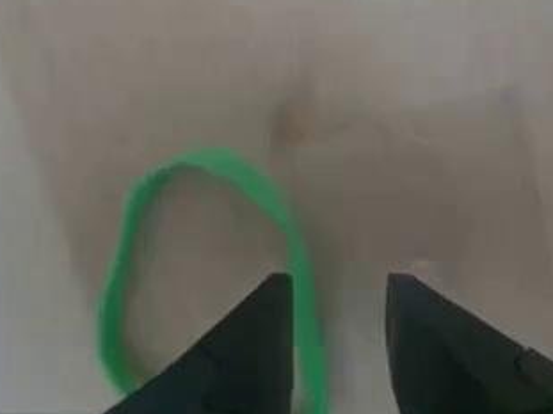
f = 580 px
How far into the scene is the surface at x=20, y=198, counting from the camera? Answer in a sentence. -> The camera sees the surface at x=20, y=198 at a depth of 11.6 centimeters.
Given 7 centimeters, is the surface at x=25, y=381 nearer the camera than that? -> Nope.
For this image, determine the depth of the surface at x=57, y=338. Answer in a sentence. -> The distance between the camera and the surface at x=57, y=338 comes out to 12.2 centimeters.
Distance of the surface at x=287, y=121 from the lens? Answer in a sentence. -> The surface at x=287, y=121 appears at a camera distance of 11.1 centimeters.
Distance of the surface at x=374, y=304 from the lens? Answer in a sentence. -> The distance between the lens and the surface at x=374, y=304 is 11.8 centimeters.
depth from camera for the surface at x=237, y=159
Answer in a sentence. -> Relative to the camera, the surface at x=237, y=159 sits at a depth of 11.3 centimeters.
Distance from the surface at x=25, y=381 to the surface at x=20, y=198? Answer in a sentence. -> The 3D distance between the surface at x=20, y=198 and the surface at x=25, y=381 comes to 4.1 centimeters.
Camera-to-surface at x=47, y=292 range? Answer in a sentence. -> In this image, the depth of the surface at x=47, y=292 is roughly 12.0 centimeters.
